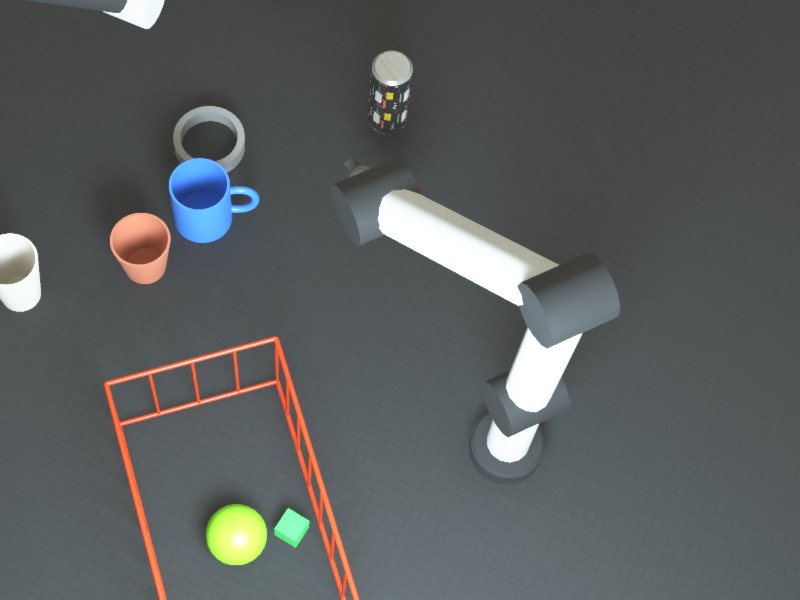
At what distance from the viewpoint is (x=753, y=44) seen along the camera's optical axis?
2238 millimetres

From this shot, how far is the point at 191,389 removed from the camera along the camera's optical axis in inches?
77.90

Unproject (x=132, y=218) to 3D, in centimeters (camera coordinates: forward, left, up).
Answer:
(198.9, 33.7, 10.3)

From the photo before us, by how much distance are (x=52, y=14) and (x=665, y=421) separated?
100.5cm

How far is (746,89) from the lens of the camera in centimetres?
220.7

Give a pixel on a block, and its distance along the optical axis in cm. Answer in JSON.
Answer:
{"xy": [291, 527], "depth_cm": 188.4}

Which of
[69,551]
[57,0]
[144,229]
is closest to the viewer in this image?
[57,0]

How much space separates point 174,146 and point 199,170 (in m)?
0.082

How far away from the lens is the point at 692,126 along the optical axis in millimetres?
2178

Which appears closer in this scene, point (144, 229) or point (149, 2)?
point (149, 2)

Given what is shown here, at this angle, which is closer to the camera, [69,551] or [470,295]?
[69,551]

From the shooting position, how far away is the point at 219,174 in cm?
202.5

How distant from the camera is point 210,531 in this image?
6.076ft

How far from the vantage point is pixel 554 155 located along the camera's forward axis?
2146 millimetres

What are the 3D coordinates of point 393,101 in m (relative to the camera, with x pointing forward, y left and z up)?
(2.060, 0.008, 0.259)

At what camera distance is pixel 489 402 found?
5.903ft

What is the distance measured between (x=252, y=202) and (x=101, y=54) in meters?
0.331

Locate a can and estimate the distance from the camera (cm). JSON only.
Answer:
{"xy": [389, 92], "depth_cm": 203.9}

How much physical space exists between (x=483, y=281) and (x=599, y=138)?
0.658 meters
